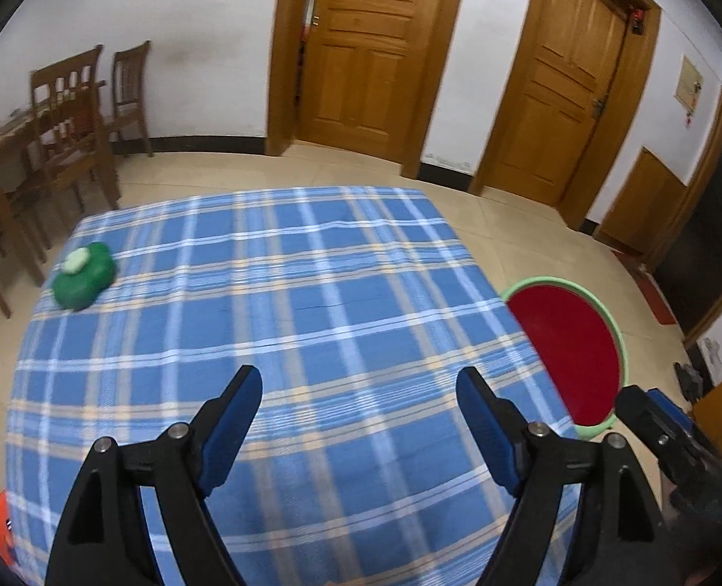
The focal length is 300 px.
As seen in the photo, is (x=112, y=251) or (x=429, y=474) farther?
(x=112, y=251)

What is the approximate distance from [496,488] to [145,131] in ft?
8.120

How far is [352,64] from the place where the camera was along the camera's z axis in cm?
147.6

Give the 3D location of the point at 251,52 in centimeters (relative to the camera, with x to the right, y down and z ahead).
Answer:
(-64.0, -140.0, 121.6)

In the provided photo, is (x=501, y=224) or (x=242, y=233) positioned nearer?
(x=242, y=233)

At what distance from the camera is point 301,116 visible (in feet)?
5.929

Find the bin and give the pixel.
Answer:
(577,338)

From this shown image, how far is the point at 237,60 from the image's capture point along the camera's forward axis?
124.9 cm

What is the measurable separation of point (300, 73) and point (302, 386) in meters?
2.125

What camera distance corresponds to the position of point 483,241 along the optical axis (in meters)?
1.411

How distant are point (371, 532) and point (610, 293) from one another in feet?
6.383

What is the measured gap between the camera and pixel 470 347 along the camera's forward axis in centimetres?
26.1

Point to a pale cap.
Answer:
[76, 260]

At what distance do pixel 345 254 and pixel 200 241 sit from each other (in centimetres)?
17.1

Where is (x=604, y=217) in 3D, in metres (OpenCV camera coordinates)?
(1.881, -0.576, 1.663)

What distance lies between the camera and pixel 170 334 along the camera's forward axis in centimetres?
22.2

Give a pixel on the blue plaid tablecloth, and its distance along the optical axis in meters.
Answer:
(287, 299), 0.270 meters

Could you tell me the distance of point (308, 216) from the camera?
0.364 m

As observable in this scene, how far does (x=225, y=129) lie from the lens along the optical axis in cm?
160.9

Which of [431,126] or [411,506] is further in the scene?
[431,126]
